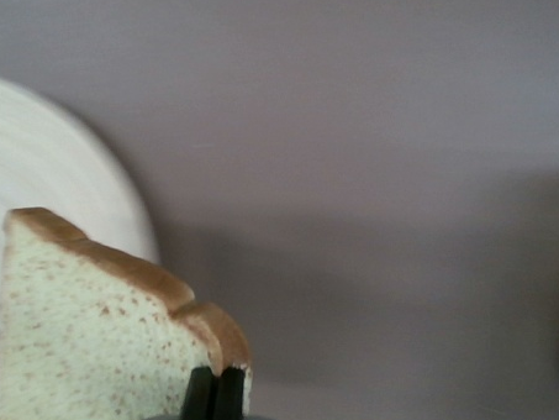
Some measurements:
Please report the distance between the lens and pixel (x=441, y=167). 42.0 cm
Please report the distance between the lens and pixel (x=178, y=304). 16.4 cm
Please report the distance between the lens and pixel (x=370, y=319). 43.6 cm
Please report the distance between the lens and pixel (x=226, y=255). 40.4 cm
Please report the distance between the lens and pixel (x=111, y=235). 36.4 cm
Please report the distance between the lens and pixel (x=110, y=90). 36.7 cm
How far away does pixel (x=93, y=369) sit from the point where this was shot? 17.8 cm
how far is pixel (x=226, y=255) from pixel (x=111, y=235) in real life 9.6 cm
